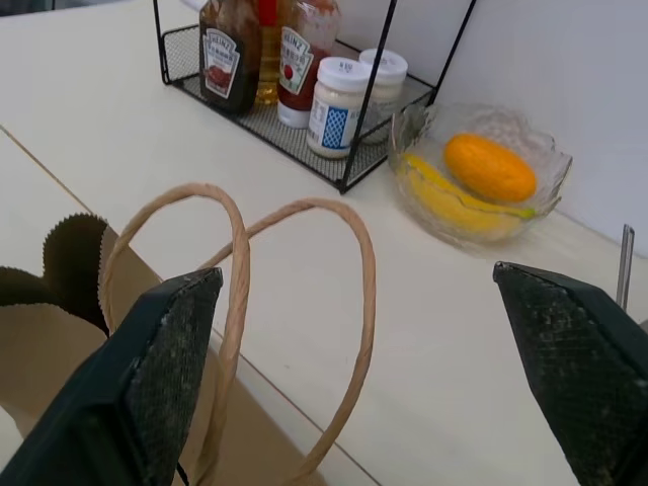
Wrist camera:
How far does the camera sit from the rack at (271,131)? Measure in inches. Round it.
20 inches

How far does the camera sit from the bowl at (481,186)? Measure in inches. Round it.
18 inches

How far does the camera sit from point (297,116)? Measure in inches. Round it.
20 inches

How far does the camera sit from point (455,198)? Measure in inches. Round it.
15 inches

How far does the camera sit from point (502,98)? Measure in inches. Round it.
19 inches

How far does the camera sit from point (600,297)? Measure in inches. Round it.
3 inches

